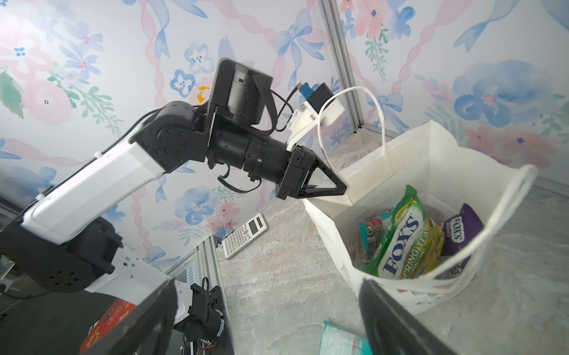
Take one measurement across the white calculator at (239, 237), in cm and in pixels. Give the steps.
Physical size ≈ 16.8 cm
Edge pixels: (224, 250), (264, 219)
Apparent size = sqrt((264 - 224)^2 + (250 - 219)^2) = 51 px
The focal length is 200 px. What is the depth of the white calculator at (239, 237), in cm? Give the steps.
Distance = focal length * physical size / apparent size = 200 * 16.8 / 51 = 65.9 cm
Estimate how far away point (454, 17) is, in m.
0.389
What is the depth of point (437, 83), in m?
0.483
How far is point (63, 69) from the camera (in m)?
0.438
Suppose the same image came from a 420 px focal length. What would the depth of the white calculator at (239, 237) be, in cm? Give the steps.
Distance = focal length * physical size / apparent size = 420 * 16.8 / 51 = 138.4 cm
